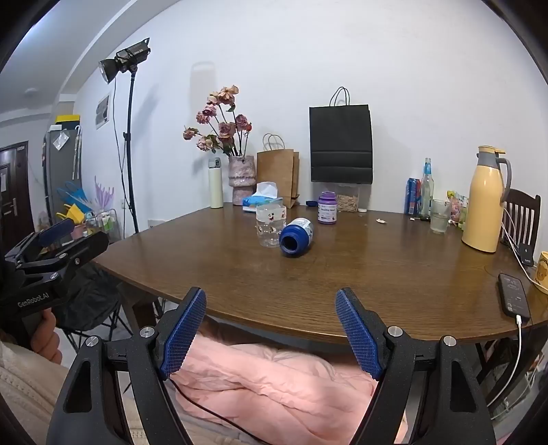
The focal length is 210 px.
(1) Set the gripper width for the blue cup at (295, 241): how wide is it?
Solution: 6.3 cm
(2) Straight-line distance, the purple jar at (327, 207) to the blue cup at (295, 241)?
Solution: 26.2 cm
